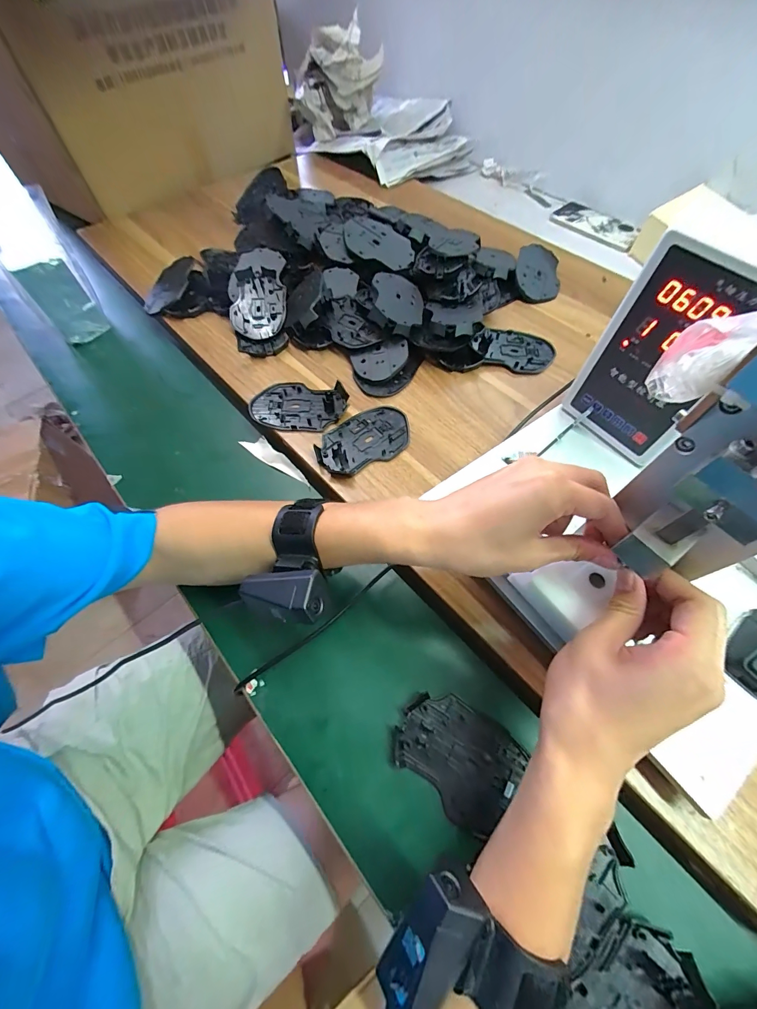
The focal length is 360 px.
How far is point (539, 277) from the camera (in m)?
0.55
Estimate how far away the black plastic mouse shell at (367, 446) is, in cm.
41.4
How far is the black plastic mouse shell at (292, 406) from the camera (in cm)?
43.8
